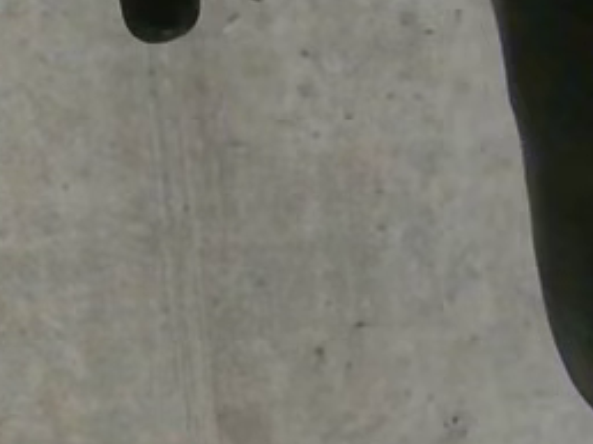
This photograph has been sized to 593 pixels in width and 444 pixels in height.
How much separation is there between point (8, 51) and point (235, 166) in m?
0.186

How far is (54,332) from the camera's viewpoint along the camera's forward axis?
62.2cm

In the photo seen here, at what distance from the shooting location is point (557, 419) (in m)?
0.803

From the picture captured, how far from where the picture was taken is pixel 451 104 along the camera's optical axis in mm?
753

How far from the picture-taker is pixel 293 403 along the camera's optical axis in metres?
0.701

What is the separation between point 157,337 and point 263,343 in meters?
0.084

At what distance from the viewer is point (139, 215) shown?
0.647 metres

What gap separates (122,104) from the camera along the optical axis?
640mm

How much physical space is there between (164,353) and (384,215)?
0.207 metres

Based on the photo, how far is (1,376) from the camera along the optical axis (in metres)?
0.607

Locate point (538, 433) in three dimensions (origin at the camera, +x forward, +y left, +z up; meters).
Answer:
(0.796, -0.200, -0.179)

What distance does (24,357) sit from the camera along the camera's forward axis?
614mm

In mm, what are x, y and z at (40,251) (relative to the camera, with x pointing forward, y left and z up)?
(617, 180, -21)

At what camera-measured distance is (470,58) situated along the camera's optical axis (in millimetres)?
759

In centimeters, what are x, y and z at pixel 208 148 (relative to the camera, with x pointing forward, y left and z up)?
(66.8, 6.7, 5.4)

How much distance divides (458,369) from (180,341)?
0.239 metres

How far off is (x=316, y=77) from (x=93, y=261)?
22.2 cm

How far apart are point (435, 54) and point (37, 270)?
35.8cm
